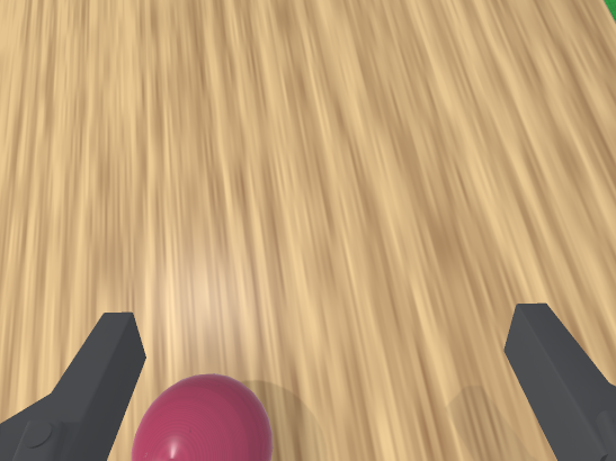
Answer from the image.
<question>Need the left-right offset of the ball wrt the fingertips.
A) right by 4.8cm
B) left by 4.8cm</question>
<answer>B) left by 4.8cm</answer>
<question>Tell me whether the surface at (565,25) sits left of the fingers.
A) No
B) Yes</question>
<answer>A) No</answer>
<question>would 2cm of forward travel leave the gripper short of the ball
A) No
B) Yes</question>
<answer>B) Yes</answer>
